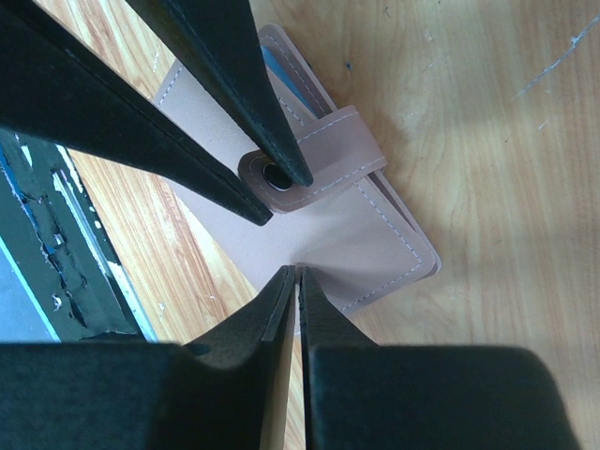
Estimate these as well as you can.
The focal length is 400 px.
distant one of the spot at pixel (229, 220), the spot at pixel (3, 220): spot at pixel (3, 220)
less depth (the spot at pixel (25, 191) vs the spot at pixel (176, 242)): spot at pixel (176, 242)
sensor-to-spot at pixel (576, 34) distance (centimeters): 10.0
